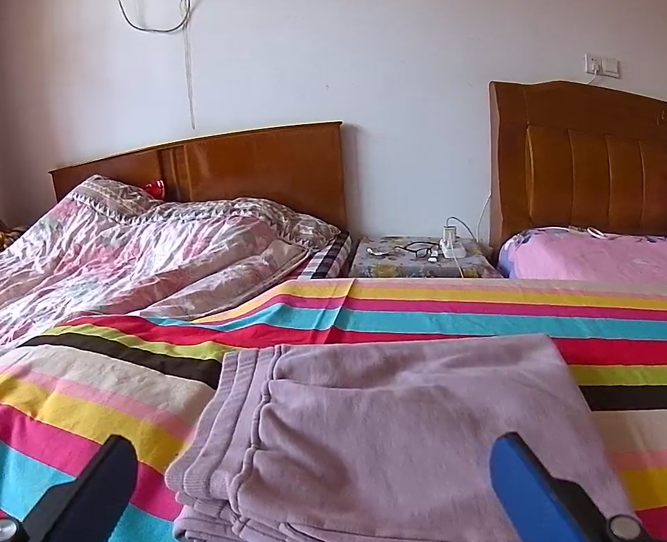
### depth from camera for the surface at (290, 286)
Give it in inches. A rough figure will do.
28 in.

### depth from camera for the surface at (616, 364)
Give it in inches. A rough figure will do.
17 in.

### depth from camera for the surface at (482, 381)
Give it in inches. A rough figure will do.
13 in.

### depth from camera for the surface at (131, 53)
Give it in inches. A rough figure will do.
66 in.

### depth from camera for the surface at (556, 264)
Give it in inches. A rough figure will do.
44 in.

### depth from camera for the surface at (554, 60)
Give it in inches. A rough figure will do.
58 in.

